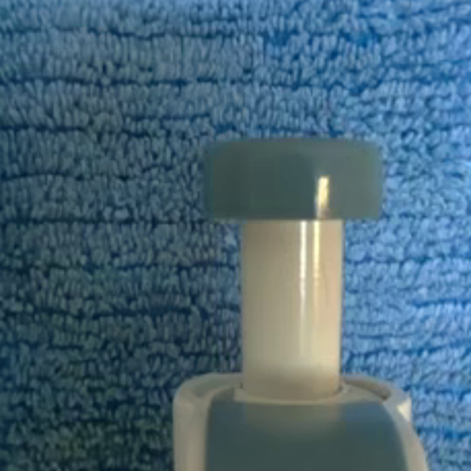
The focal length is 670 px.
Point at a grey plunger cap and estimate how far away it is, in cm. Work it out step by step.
Position in the image: (276, 177)
Edges: (206, 178), (381, 178)
Apparent size = 381 - 206 = 175 px
Actual size ≈ 1.9 cm
Depth = focal length × actual size / apparent size = 670 × 1.9 / 175 = 7.3 cm
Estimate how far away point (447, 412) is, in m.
0.114
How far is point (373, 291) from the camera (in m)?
0.110
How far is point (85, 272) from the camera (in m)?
0.108
